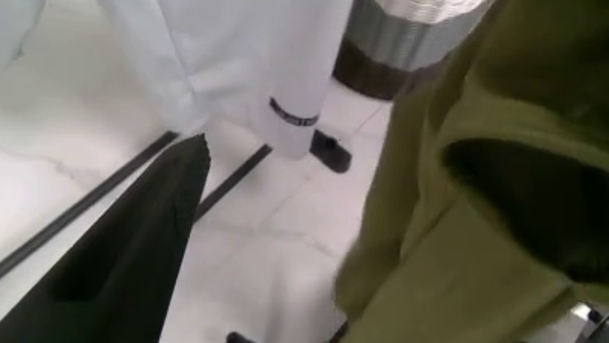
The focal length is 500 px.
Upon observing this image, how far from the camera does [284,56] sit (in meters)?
0.52

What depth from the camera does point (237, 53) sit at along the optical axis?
0.55 meters

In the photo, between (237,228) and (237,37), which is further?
(237,228)

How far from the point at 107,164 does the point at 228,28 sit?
0.48 m

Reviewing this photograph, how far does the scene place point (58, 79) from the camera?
95.7 centimetres

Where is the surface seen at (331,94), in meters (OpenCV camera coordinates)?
(0.060, -0.162, 1.039)

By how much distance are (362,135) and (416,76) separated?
6.44 inches

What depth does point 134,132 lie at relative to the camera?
3.029ft

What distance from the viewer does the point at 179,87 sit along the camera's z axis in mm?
619

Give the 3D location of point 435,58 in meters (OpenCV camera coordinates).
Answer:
(0.240, -0.207, 0.882)

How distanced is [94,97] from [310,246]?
48.2 cm

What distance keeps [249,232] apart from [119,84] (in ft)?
1.26

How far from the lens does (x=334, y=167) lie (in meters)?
0.94

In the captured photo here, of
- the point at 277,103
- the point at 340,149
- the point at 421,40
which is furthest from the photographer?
the point at 340,149

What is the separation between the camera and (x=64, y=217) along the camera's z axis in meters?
0.83

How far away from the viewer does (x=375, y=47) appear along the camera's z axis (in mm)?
846

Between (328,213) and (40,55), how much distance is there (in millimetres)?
618

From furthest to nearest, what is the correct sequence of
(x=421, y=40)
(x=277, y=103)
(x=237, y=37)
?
1. (x=421, y=40)
2. (x=277, y=103)
3. (x=237, y=37)

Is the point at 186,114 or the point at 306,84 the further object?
the point at 186,114

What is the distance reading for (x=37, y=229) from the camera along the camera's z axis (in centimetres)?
82.0

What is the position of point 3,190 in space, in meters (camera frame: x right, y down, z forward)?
(-0.478, 0.030, 0.843)

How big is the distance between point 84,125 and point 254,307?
44.3 cm

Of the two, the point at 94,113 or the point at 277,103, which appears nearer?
the point at 277,103
